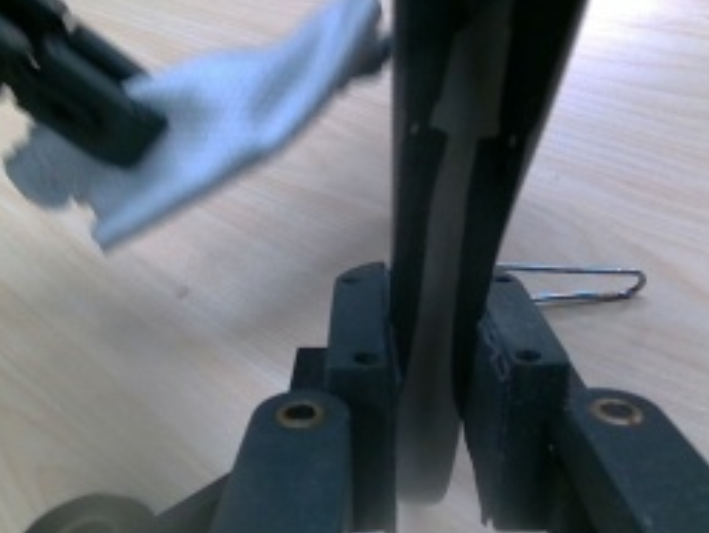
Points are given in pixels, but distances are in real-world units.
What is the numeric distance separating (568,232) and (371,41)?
4.08 inches

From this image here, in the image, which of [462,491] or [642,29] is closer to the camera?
[462,491]

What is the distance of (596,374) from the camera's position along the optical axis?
0.639 feet

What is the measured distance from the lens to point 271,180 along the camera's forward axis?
0.293 m

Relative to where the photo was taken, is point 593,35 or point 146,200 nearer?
point 146,200

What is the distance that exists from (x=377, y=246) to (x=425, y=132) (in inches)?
7.43

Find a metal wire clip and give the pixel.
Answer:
(579, 283)

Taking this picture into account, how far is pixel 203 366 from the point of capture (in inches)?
9.01

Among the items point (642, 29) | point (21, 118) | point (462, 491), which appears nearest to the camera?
point (462, 491)

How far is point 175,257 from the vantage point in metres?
0.272

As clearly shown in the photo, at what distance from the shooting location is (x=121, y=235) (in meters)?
0.205

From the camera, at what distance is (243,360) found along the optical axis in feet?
0.744

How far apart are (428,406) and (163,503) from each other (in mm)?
136

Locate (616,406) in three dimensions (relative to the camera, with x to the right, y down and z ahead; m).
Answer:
(0.031, 0.016, 0.071)

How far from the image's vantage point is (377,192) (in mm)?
273

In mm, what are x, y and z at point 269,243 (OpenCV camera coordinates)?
(-36, -10, 266)

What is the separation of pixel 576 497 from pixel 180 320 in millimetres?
200

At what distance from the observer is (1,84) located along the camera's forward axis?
17.9 cm
